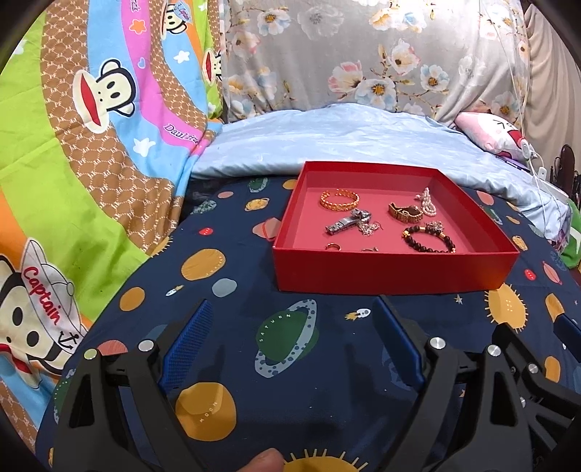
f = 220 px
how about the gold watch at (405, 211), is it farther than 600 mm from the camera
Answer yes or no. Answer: No
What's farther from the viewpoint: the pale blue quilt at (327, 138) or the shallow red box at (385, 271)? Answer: Farther: the pale blue quilt
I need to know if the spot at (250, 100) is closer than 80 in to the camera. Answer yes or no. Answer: Yes
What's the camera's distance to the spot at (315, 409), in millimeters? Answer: I'd say 111 mm.
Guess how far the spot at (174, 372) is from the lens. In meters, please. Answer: It's roughly 0.063 m from the lens.
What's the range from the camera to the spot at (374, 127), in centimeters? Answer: I'd estimate 73.2 cm.
